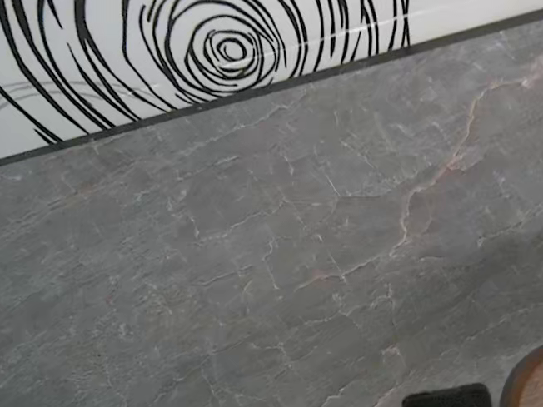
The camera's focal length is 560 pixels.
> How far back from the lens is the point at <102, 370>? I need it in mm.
383 millimeters
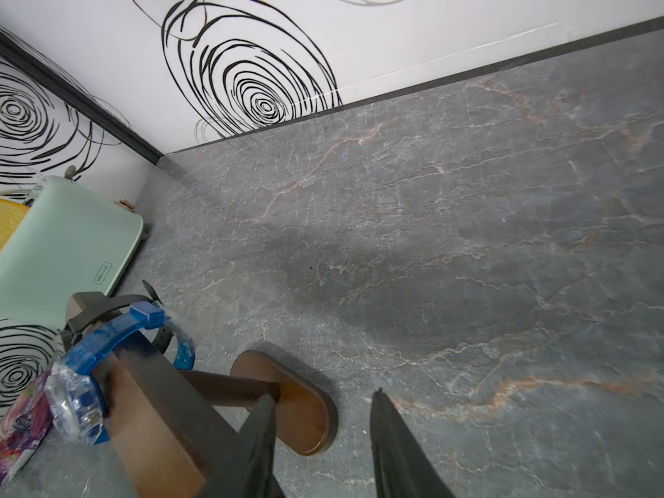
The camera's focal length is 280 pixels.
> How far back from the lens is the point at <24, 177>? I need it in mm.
551 millimeters
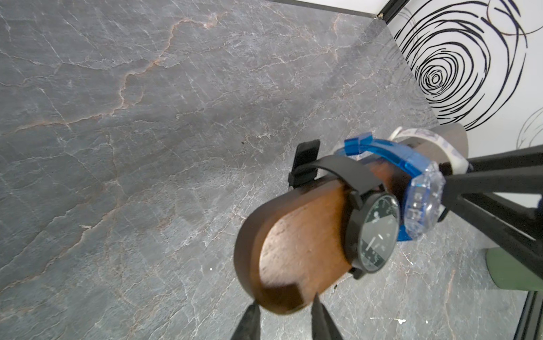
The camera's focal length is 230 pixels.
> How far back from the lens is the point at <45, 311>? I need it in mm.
166 millimeters
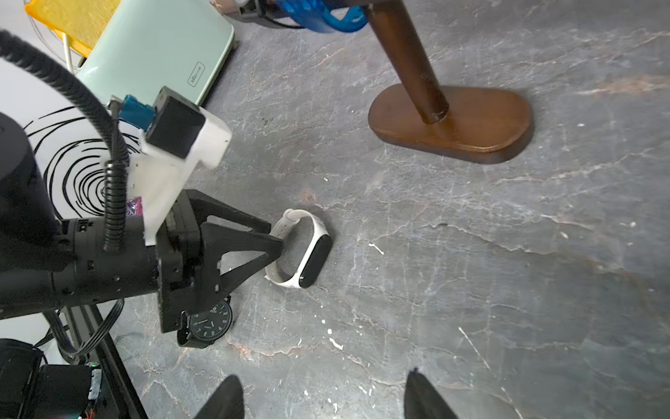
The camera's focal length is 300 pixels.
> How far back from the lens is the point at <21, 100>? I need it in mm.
512 millimeters
